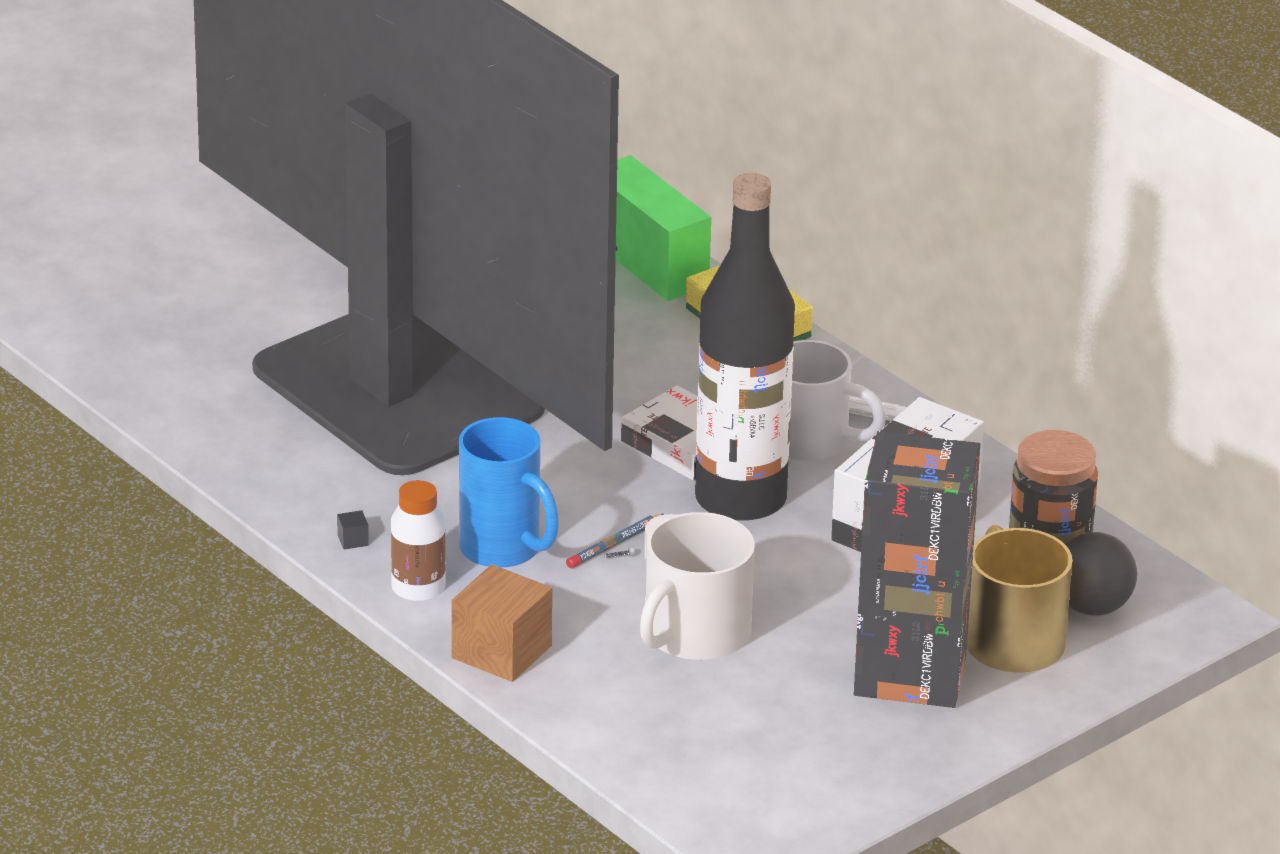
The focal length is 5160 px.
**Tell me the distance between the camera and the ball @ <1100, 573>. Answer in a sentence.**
From the viewpoint of this photo, the ball @ <1100, 573> is 4.08 m away.

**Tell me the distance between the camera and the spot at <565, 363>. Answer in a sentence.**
From the viewpoint of this photo, the spot at <565, 363> is 4.14 m away.

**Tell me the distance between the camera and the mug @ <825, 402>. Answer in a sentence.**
From the viewpoint of this photo, the mug @ <825, 402> is 4.27 m away.

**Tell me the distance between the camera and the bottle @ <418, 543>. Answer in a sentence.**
From the viewpoint of this photo, the bottle @ <418, 543> is 4.09 m away.

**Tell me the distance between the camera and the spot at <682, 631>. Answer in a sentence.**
From the viewpoint of this photo, the spot at <682, 631> is 4.05 m away.

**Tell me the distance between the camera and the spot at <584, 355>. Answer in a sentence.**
From the viewpoint of this photo, the spot at <584, 355> is 4.11 m away.

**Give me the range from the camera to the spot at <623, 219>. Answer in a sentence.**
From the viewpoint of this photo, the spot at <623, 219> is 4.51 m away.

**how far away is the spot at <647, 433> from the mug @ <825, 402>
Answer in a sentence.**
distance from the mug @ <825, 402> to the spot at <647, 433> is roughly 0.15 m

